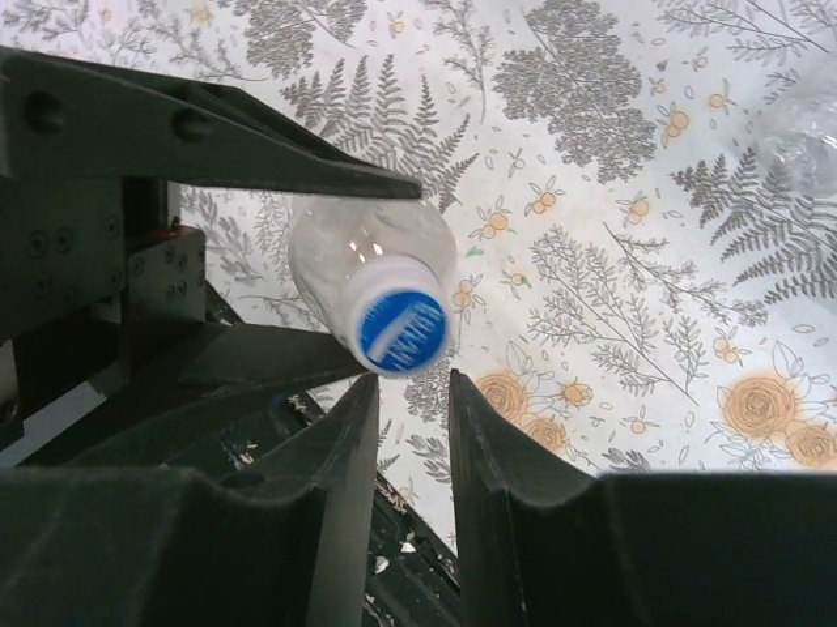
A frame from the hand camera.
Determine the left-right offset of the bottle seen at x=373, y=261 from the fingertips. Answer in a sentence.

To line the gripper up with the bottle seen at x=373, y=261, it needs to move 1.2 centimetres left.

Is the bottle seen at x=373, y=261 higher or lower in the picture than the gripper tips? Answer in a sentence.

The bottle seen at x=373, y=261 is higher in the picture.

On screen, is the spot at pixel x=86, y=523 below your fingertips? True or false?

True.

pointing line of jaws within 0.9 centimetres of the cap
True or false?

false

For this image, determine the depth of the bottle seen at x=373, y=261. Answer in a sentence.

The camera's distance to the bottle seen at x=373, y=261 comes out to 14.9 centimetres.

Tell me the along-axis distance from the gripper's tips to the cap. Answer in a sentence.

The cap lies ahead of the gripper tips, along the gripper axis, by 0.6 centimetres.

